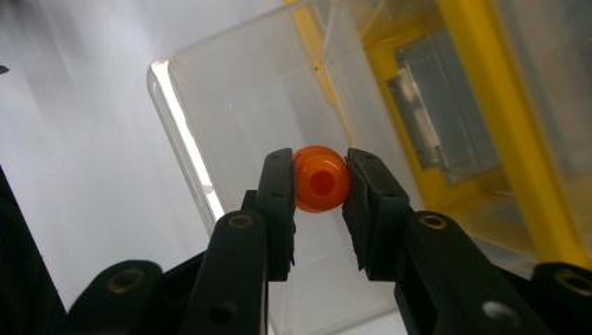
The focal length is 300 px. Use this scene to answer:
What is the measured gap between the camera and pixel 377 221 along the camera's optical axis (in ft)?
0.251

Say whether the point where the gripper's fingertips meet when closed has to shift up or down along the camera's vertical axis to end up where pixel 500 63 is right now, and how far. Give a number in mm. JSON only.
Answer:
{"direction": "up", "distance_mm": 42}

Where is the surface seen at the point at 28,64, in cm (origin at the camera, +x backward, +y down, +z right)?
(-29.4, -10.0, -26.0)

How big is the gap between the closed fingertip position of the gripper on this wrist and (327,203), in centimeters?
1.7

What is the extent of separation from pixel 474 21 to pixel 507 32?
0.014m

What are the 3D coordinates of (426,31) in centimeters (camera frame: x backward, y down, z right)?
(-19.7, -8.9, 8.6)

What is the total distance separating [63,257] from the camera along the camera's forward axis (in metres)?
0.301

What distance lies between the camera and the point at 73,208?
30.1cm

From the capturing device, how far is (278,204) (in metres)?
0.077

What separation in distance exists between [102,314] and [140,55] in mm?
310

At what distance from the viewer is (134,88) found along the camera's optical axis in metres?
0.300

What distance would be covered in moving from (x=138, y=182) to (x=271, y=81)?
0.167 meters

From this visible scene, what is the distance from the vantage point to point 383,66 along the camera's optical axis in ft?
0.659

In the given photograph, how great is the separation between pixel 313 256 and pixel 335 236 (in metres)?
0.031

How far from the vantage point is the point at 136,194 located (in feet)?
0.996

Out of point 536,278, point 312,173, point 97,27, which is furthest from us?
point 97,27

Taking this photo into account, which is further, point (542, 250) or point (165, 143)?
point (165, 143)

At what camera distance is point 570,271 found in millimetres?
62

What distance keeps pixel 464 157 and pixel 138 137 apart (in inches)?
11.35

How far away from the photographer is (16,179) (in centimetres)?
29.7

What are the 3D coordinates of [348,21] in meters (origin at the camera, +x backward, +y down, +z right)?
(-0.118, -0.057, 0.021)

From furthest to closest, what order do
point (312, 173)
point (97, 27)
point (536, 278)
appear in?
point (97, 27), point (312, 173), point (536, 278)

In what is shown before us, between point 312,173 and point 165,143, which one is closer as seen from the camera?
point 312,173

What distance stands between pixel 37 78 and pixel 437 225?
37.7 cm

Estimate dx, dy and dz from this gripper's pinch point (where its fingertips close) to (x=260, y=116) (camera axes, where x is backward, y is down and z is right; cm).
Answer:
(-19.5, -5.8, -4.4)

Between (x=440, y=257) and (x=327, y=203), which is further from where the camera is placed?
(x=327, y=203)

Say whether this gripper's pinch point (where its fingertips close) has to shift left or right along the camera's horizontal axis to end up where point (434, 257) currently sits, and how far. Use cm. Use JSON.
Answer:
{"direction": "right", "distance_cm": 1.9}
